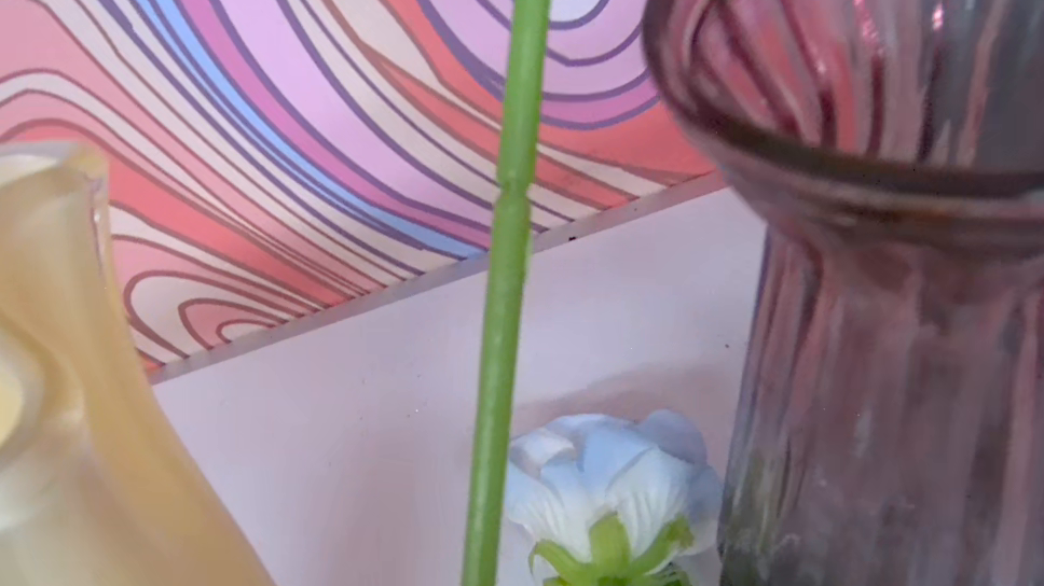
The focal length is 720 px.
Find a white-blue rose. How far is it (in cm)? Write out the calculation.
Position in the image: (615, 487)
Opposite edges: (524, 535), (708, 462)
Size in pixels = √((708 - 524)² + (535 - 462)²) = 198 px
Physical size ≈ 7.2 cm
Depth = focal length × physical size / size in pixels = 720 × 7.2 / 198 = 26.2 cm
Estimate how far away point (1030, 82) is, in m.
0.136
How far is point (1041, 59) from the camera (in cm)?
13.3
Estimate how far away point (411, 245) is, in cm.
47.1
